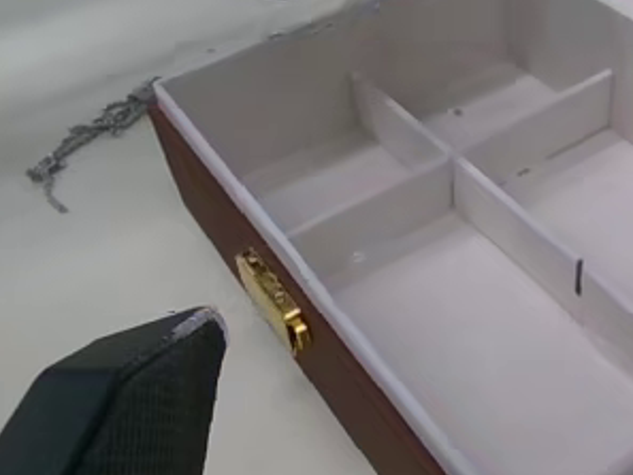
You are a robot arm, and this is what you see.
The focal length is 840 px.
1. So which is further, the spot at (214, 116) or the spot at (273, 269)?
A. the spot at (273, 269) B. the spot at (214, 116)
B.
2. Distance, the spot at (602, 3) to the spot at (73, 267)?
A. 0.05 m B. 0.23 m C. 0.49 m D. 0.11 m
B.
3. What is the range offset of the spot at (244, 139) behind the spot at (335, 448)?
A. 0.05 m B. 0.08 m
B.
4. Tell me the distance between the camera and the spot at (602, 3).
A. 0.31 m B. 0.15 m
A.
